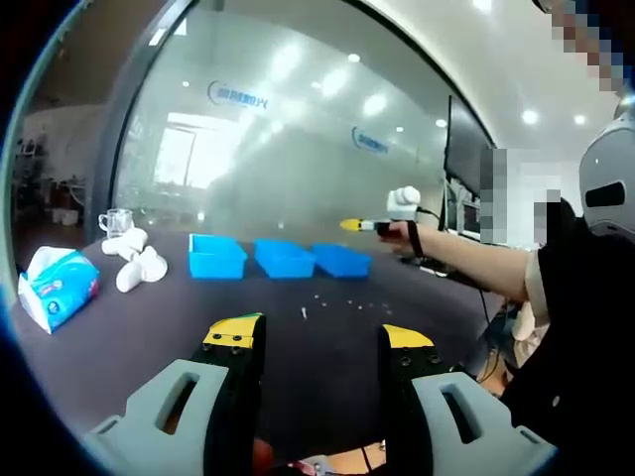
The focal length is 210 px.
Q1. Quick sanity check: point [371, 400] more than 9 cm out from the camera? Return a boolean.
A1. True

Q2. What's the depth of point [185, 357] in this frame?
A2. 15.6 cm.

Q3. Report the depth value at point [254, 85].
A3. 62.8 cm.

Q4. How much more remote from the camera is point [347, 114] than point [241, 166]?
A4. 17.3 cm.

